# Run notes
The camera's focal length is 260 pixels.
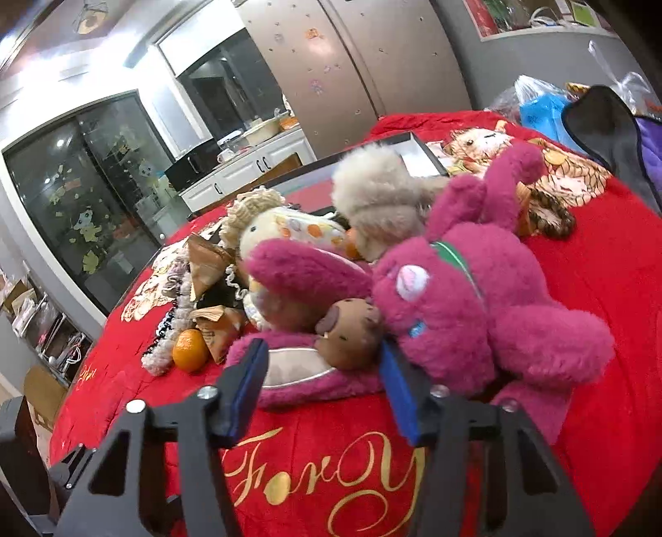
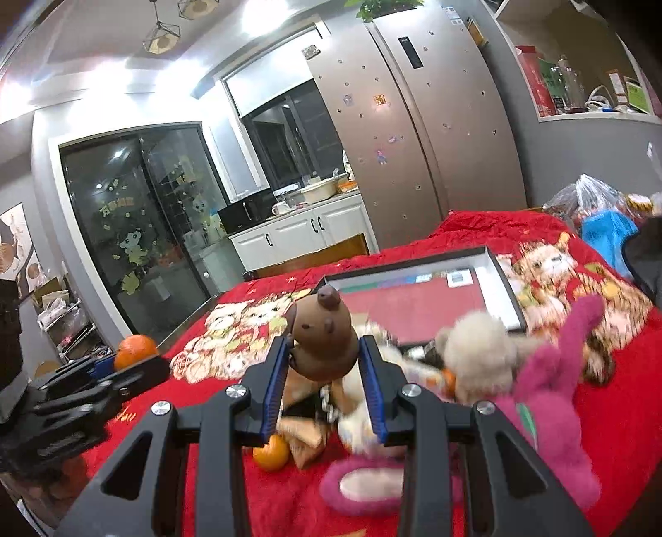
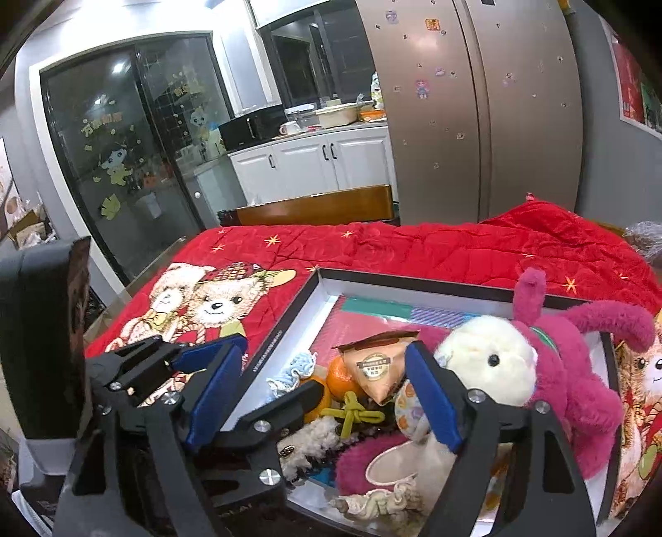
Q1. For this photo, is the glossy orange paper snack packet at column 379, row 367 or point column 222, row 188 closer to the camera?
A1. glossy orange paper snack packet at column 379, row 367

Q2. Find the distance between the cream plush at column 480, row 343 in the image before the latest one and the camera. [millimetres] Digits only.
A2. 153

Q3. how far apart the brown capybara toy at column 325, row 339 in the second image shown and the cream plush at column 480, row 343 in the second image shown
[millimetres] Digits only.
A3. 125

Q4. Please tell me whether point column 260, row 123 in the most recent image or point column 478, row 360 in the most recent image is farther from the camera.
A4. point column 260, row 123 in the most recent image

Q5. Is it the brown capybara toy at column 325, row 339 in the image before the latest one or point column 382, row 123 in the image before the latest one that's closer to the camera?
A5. brown capybara toy at column 325, row 339 in the image before the latest one

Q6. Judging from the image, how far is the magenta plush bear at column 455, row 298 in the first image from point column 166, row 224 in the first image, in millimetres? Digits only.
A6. 2432

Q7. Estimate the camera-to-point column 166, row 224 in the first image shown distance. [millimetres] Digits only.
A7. 1956

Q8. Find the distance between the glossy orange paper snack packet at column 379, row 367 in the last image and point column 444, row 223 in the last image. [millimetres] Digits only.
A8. 1113

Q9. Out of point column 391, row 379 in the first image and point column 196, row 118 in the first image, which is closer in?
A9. point column 391, row 379 in the first image

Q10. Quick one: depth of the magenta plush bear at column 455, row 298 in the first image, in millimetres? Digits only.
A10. 89

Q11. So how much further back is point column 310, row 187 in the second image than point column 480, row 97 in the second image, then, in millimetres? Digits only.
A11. 1042

